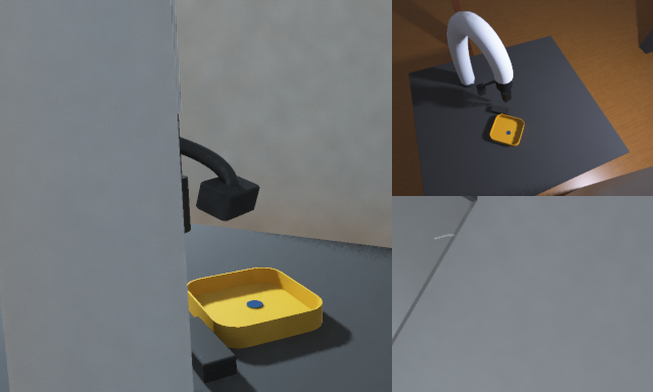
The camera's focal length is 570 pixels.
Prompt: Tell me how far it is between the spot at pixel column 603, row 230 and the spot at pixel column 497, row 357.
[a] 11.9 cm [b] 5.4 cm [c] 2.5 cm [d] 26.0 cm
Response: [b] 5.4 cm

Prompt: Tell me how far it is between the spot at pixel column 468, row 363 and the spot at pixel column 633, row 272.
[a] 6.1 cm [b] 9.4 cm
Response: [a] 6.1 cm

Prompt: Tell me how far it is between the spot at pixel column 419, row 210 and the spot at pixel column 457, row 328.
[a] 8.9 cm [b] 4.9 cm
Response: [b] 4.9 cm

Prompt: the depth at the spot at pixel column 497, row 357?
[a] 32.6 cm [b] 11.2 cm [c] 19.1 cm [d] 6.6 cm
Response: [c] 19.1 cm

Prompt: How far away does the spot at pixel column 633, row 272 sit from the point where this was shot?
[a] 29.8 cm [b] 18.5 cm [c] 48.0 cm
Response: [b] 18.5 cm

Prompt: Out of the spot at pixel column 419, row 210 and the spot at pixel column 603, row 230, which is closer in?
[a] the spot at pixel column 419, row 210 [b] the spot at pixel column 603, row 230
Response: [a] the spot at pixel column 419, row 210

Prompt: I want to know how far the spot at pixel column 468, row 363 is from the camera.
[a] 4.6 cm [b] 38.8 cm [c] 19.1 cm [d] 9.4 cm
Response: [c] 19.1 cm

